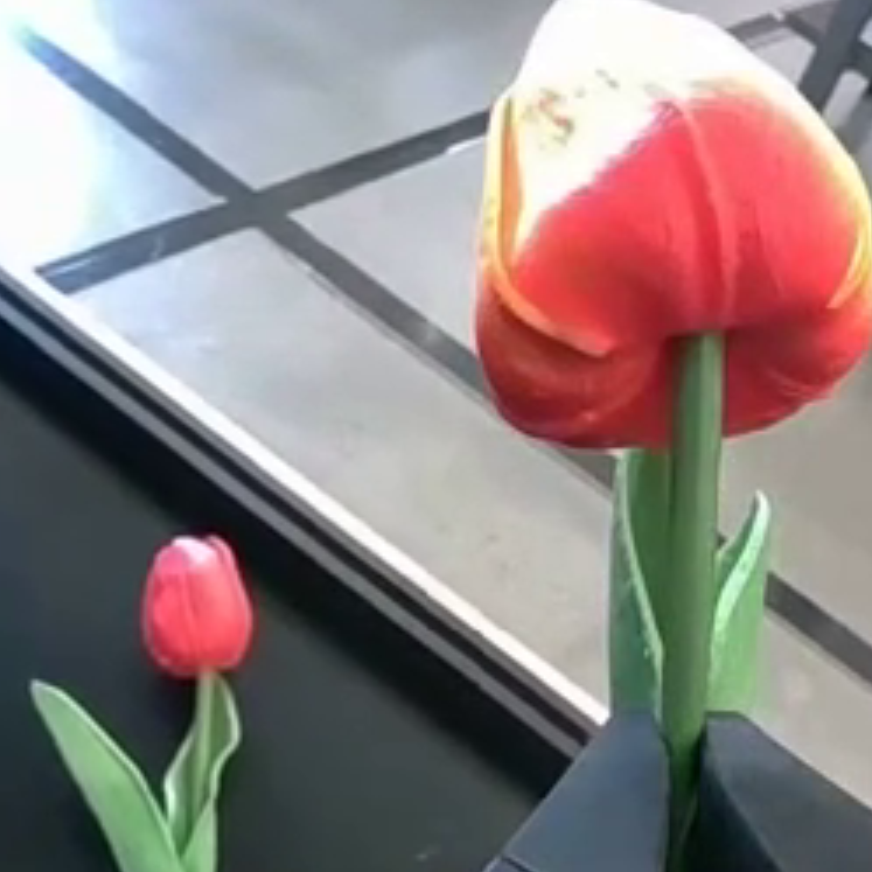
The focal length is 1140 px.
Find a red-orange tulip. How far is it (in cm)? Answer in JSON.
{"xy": [194, 590], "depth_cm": 36.1}
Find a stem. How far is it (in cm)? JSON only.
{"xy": [691, 460], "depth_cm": 10.2}
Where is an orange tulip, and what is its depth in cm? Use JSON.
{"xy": [677, 222], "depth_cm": 9.3}
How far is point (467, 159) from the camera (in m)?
2.237
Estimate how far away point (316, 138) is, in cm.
211.5
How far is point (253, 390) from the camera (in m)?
1.640
